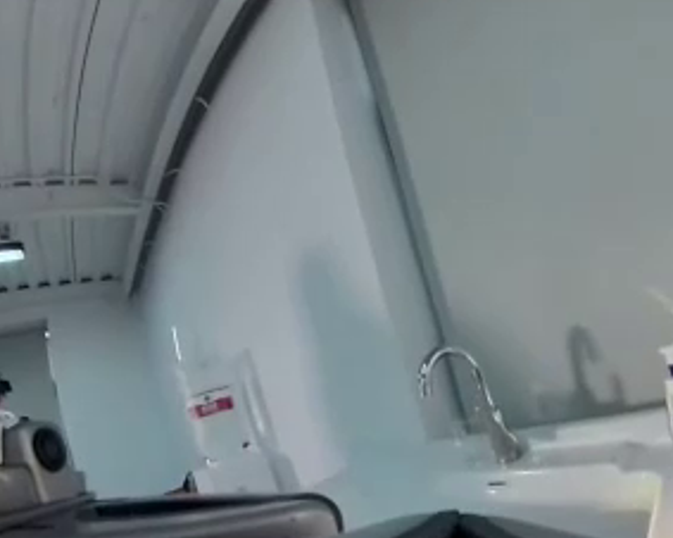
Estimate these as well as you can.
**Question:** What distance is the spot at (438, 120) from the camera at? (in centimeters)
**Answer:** Looks like 94.1 cm.

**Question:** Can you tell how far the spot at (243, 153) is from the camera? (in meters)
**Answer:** It's 1.579 m away.

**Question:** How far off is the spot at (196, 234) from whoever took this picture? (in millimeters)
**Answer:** Close to 2127 mm.

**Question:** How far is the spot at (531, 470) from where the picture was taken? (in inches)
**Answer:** The spot at (531, 470) sits about 18.1 in away.

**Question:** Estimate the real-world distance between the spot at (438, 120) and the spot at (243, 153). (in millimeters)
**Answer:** Just about 906 mm.

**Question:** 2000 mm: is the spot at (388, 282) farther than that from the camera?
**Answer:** no

